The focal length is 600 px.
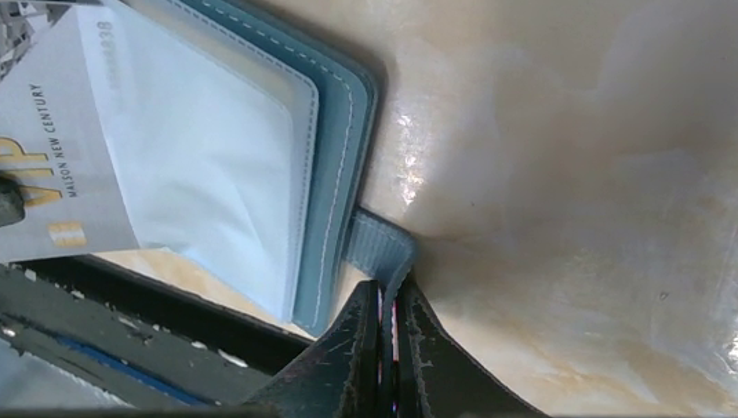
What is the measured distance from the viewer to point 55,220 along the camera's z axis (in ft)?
0.544

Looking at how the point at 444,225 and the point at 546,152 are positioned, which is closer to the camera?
the point at 546,152

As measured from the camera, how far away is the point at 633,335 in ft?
0.392

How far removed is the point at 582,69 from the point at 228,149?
7.6cm

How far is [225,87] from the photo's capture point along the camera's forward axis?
118 millimetres

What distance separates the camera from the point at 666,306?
10.9cm

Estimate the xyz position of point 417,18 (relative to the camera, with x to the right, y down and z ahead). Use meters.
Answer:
(0.008, -0.030, 0.094)

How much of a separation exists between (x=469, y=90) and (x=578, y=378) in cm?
8.0

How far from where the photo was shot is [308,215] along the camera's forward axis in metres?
0.135

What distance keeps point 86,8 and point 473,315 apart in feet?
0.349

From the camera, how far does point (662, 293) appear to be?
0.108 m

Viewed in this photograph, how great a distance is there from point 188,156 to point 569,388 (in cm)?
10.7

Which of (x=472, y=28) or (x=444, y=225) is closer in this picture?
(x=472, y=28)

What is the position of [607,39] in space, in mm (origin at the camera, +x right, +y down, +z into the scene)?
(33, -24, 81)

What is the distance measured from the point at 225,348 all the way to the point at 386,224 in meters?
0.136

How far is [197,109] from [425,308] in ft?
0.205

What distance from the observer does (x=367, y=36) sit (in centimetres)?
10.1

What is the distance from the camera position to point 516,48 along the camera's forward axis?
8.9cm

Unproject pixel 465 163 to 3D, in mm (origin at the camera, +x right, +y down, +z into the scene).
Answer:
(18, -8, 110)

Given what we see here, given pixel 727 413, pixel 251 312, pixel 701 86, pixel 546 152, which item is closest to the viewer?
pixel 701 86

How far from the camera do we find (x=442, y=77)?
0.100 meters

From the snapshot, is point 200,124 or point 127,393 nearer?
point 200,124

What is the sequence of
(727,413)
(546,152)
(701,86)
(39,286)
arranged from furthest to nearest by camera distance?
(39,286) > (727,413) > (546,152) > (701,86)
